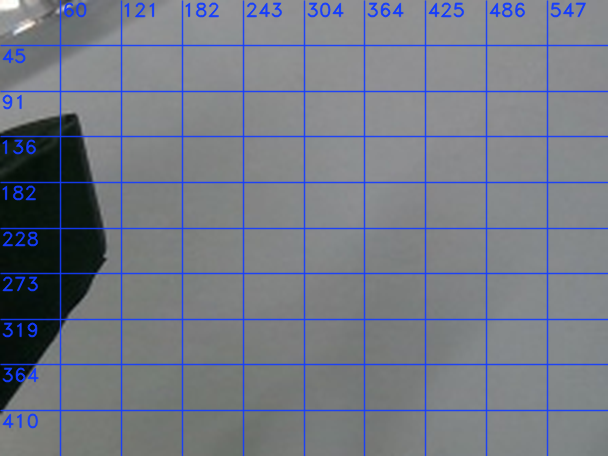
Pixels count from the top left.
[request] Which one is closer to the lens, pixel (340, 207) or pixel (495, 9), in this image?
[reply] Pixel (340, 207) is closest.
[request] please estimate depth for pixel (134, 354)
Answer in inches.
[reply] About 6.8in from the camera.
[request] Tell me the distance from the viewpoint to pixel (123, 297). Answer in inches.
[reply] Pixel (123, 297) sits about 7.2in away.
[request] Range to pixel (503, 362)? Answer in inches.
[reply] I'd say 6.7in.
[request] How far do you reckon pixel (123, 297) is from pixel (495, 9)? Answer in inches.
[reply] About 7.4in apart.
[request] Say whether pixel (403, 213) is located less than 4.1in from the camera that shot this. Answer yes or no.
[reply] No.
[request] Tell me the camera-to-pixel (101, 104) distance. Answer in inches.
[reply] Approximately 8.6in.
